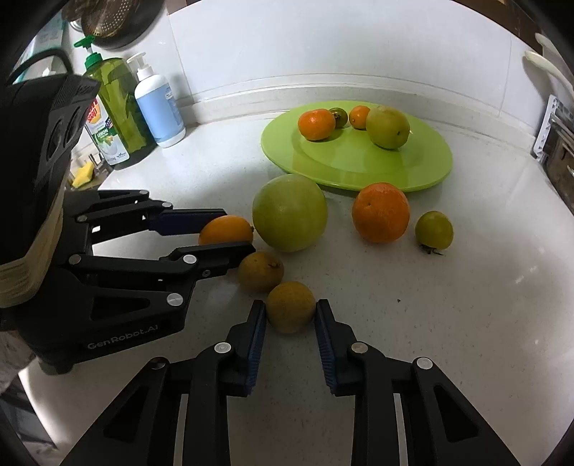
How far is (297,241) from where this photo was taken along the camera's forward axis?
5.27 inches

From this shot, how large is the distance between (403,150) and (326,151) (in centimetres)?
9.1

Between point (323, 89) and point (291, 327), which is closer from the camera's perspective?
point (291, 327)

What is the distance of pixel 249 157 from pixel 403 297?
21.9 cm

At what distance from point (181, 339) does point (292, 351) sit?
3.01 inches

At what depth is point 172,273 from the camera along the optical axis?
0.09 m

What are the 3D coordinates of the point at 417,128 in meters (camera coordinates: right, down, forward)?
(0.166, -0.154, 0.223)

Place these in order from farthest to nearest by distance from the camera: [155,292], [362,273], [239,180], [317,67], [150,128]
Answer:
1. [150,128]
2. [317,67]
3. [239,180]
4. [362,273]
5. [155,292]

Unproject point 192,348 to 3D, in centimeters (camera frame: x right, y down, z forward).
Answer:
(-6.4, 6.7, 12.5)

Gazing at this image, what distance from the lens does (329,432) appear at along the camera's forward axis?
3.45 inches

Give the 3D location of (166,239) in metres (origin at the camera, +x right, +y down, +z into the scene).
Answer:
(-0.115, -0.007, 0.185)

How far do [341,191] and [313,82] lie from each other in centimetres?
23.6

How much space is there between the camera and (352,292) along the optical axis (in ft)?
0.45

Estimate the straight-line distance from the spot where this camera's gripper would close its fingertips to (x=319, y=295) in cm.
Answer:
2.1

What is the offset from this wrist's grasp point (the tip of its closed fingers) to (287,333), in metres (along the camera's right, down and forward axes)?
(-0.002, 0.011, -0.013)

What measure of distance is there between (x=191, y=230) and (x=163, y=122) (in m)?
0.27

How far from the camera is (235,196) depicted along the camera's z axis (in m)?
0.20

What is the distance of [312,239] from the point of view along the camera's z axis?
0.14 metres

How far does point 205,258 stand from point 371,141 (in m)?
0.22

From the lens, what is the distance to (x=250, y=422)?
0.10 meters

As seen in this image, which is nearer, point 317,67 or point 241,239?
point 241,239

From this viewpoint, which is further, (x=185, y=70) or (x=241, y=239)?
(x=185, y=70)

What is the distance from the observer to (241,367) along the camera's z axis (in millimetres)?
71

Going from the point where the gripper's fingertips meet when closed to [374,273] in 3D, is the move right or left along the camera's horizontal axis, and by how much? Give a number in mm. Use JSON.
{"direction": "right", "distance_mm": 56}

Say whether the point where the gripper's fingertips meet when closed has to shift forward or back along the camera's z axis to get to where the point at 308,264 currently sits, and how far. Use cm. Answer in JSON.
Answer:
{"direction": "forward", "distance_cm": 2.3}

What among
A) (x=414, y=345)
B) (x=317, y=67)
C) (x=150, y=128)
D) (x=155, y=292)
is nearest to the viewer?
(x=155, y=292)

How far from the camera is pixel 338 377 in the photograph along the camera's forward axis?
0.07 metres
